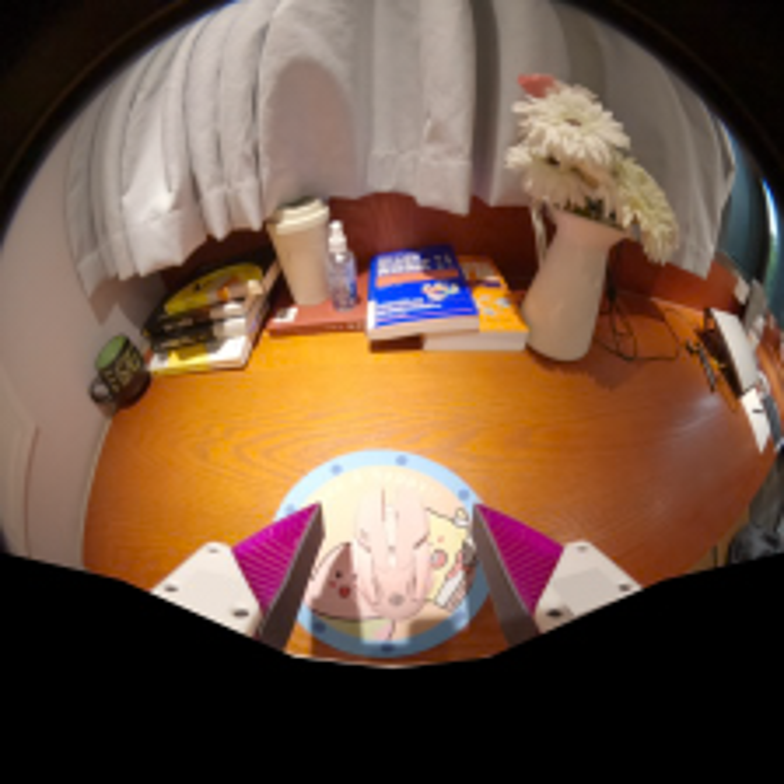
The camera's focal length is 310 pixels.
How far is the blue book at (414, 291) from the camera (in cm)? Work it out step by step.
True span ≈ 14.1 cm
Opposite edges: (369, 295), (466, 287)
Span in the image = √((466 − 369)² + (295 − 287)²) = 97 px
Depth = focal length × true span ÷ span in the image = 310 × 14.1 ÷ 97 = 45.1 cm
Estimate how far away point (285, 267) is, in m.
0.406
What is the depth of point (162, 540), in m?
0.249
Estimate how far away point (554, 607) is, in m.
0.062
